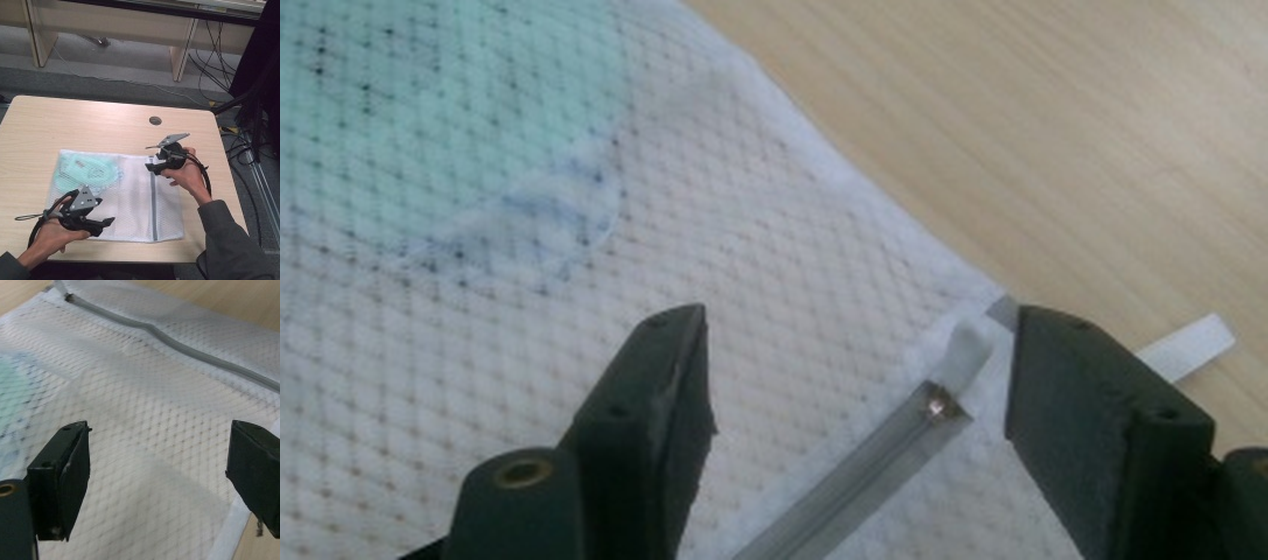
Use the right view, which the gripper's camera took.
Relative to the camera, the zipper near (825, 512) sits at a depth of 15 centimeters.
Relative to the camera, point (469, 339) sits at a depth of 17 centimeters.
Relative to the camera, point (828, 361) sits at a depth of 17 centimeters.
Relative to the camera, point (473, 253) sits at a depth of 17 centimeters.
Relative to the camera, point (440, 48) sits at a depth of 18 centimeters.
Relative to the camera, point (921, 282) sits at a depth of 18 centimeters.
